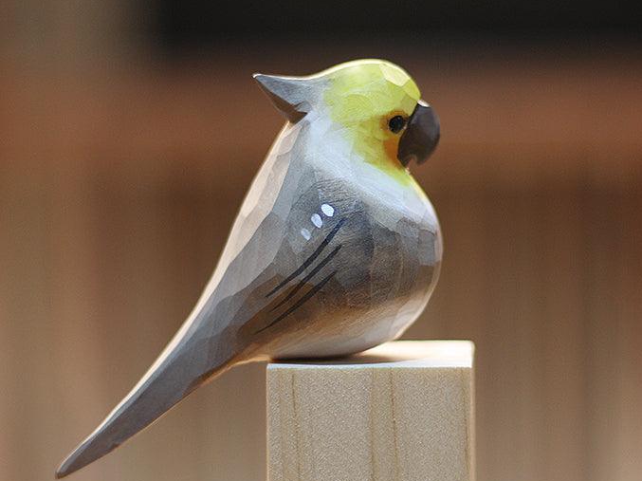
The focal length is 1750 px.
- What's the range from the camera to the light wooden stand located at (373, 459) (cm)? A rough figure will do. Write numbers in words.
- Thirty-three centimetres
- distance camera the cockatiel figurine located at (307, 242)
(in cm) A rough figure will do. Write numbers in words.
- Thirty-three centimetres
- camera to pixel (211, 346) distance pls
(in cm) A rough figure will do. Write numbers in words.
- Thirty-four centimetres
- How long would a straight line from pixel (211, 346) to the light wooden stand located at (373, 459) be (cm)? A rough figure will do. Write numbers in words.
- Four centimetres
